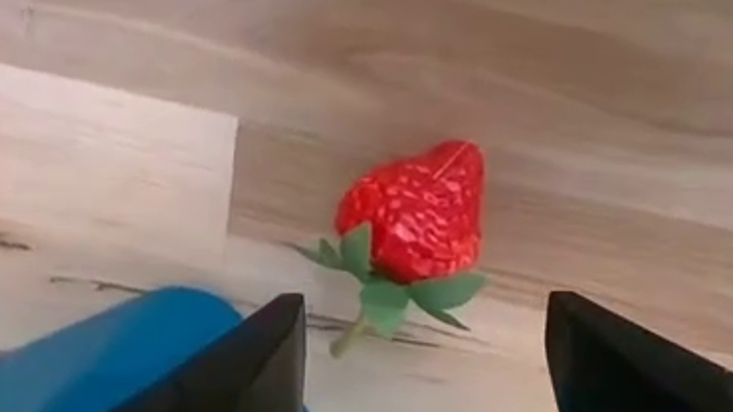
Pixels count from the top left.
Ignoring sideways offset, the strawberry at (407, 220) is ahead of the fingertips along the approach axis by 1.0 inches.
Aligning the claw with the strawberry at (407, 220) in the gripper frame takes 0.2 inches left and 0.3 inches up.
